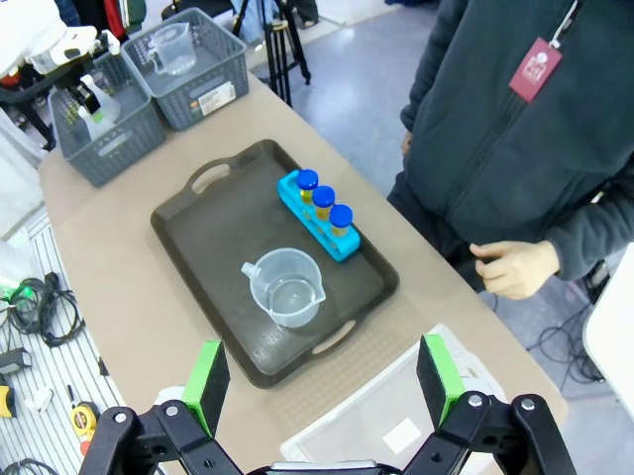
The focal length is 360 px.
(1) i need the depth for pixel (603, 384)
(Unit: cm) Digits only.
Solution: 124.4
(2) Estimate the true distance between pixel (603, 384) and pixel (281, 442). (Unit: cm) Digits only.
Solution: 167.1
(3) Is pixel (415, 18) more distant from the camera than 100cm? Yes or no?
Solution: Yes.
